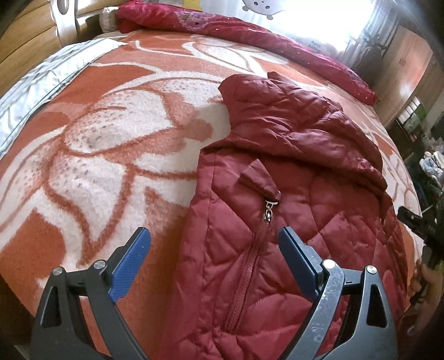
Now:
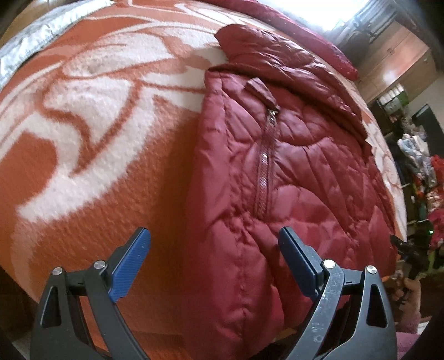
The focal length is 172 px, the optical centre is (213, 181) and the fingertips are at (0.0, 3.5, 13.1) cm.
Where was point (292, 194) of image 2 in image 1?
[272, 304]
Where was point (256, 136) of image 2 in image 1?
[242, 247]
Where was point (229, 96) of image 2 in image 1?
[219, 197]
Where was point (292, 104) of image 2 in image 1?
[297, 185]
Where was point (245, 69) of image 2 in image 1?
[245, 146]
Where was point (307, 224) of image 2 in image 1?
[283, 329]
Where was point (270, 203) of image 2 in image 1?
[242, 318]
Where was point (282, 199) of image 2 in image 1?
[257, 313]
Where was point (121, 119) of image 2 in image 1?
[114, 219]
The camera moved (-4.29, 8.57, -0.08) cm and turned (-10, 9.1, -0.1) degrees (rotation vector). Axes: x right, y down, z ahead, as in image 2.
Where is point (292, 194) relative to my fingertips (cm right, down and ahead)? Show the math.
In image 1: (272, 304)
Lens distortion: too large to triangulate
Depth by eye ~ 15.6 cm
Right of the camera ~ 7.8 cm
Down from the camera ~ 1.3 cm
Offset = (right, down, depth) - fingertips = (7.8, 1.3, 15.6) - (0.0, 3.5, 13.1) = (7.8, -2.2, 2.5) cm
Would the fingertips close on that exact spot? no
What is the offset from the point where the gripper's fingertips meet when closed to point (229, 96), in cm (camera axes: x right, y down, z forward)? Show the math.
In image 1: (219, 197)
Lens distortion: too large to triangulate
Depth by eye ~ 18.4 cm
Right of the camera ~ 1.9 cm
Down from the camera ~ -9.9 cm
Offset = (right, down, depth) - fingertips = (1.9, -9.9, 18.4) - (0.0, 3.5, 13.1) = (1.9, -13.4, 5.3) cm
Would the fingertips close on that exact spot? no
